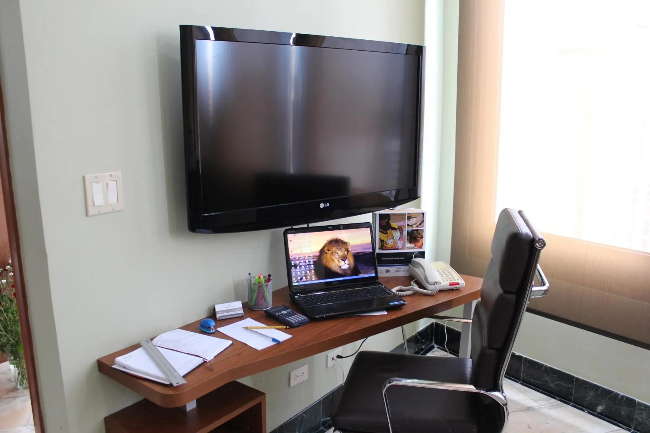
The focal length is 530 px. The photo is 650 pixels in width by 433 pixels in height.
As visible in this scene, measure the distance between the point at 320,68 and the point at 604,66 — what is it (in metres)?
1.29

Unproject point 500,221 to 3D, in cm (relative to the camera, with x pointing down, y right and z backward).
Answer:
(2, 58, -176)

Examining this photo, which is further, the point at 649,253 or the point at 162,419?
the point at 649,253

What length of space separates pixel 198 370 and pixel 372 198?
107cm

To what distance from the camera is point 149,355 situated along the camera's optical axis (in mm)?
1569

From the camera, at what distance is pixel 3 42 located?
140 centimetres

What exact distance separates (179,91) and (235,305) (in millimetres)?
756

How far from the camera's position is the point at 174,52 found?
1688 mm

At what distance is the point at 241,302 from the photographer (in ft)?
6.57

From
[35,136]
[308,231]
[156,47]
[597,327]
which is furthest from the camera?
[597,327]

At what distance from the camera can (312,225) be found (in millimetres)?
2346

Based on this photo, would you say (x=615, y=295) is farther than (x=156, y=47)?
Yes

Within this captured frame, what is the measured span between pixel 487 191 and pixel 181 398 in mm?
1969

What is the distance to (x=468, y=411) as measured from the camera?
1711mm

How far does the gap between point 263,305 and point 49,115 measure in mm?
941

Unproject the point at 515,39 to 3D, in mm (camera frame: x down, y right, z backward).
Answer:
(-857, 923, -2586)

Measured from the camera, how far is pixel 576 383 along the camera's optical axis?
264 centimetres

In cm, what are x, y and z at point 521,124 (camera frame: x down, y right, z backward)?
(-45, 96, -263)

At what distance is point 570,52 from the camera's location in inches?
95.0

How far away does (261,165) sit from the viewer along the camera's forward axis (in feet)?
6.09

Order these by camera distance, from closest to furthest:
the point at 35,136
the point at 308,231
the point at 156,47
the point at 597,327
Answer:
the point at 35,136 → the point at 156,47 → the point at 308,231 → the point at 597,327

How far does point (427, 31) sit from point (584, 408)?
2048 millimetres

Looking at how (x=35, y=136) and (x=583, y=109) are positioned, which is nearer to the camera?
(x=35, y=136)
